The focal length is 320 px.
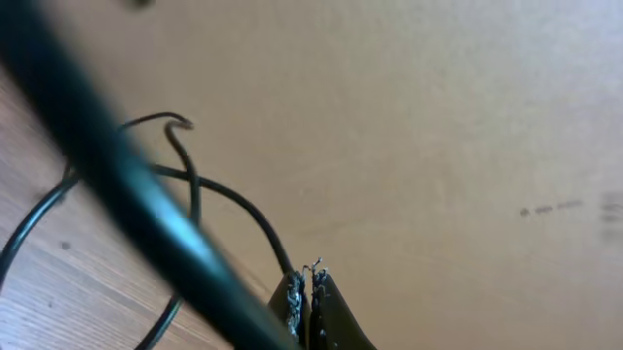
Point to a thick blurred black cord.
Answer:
(118, 185)

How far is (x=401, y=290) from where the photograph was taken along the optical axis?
657 mm

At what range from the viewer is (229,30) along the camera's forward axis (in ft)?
1.119

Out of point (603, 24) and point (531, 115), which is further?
point (531, 115)

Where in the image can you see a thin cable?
[234, 198]

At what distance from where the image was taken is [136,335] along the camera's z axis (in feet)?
1.411

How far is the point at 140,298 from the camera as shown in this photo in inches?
17.70

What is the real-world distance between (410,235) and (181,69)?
1.403 feet

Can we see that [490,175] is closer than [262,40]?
No

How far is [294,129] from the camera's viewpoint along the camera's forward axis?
41.9cm

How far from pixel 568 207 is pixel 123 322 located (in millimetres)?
639

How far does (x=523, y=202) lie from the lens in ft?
1.488

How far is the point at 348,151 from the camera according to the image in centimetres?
43.3

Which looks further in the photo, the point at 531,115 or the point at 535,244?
the point at 535,244

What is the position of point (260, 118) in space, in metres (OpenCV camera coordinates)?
(-0.068, -0.075, 0.412)

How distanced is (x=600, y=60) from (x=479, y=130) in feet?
0.414

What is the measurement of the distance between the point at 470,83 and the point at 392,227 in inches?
10.33

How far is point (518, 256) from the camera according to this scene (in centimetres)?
53.7

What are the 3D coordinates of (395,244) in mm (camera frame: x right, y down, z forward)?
(147, 122, 559)
